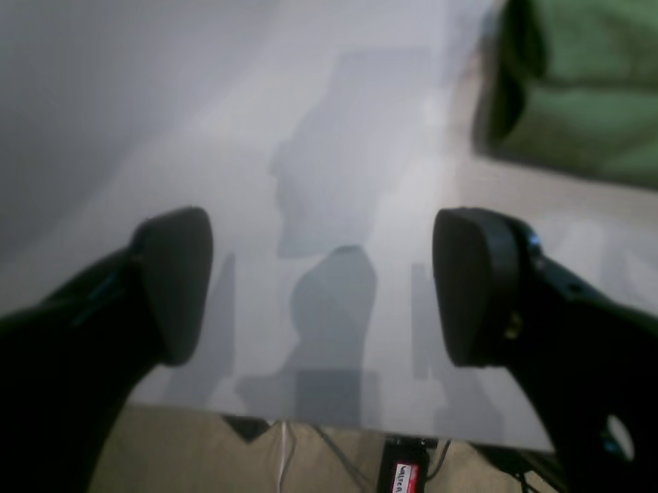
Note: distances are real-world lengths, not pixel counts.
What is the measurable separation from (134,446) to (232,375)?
870mm

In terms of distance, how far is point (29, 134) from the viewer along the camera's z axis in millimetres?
142

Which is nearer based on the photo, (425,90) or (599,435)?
(599,435)

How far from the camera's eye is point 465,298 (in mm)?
80

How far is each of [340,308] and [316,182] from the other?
52mm

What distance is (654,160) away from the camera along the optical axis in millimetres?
156

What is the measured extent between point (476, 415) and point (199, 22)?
0.196 metres

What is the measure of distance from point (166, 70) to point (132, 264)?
0.356ft

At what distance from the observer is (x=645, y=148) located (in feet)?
0.512

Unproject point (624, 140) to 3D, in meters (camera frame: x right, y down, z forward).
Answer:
(0.124, -0.044, 0.155)

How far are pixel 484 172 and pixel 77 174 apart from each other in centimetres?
16.3

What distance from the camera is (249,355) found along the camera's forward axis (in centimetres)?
14.8

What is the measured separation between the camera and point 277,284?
0.150 metres

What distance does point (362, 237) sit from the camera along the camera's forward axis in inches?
6.00

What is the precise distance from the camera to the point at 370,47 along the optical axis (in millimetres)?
152

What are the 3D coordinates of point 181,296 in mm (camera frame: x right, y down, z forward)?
(-34, 11, 85)

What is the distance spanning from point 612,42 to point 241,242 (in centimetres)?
17.6

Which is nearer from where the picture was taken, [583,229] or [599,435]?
[599,435]

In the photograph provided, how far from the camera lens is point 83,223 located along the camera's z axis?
0.143 metres

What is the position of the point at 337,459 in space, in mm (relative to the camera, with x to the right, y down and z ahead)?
(20, 500, 863)

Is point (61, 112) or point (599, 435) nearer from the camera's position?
point (599, 435)
